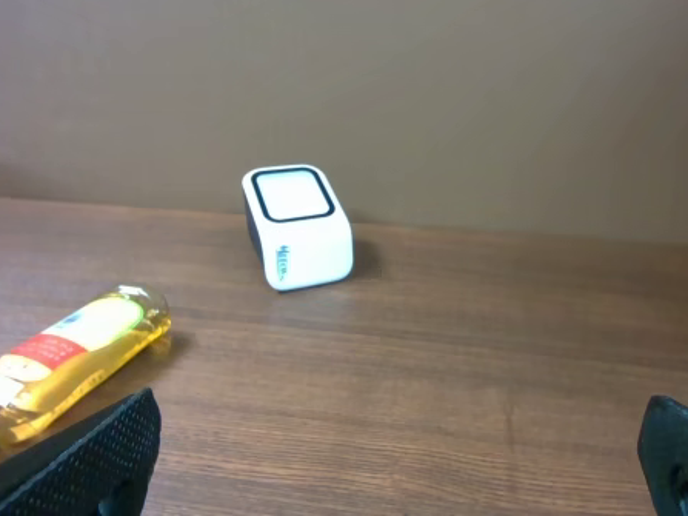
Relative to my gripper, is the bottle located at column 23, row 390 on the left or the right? Left.
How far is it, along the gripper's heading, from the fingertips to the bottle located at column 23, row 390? About 16.0 centimeters.
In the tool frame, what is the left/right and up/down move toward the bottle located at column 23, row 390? 22.9 centimeters left; 13.8 centimeters down.
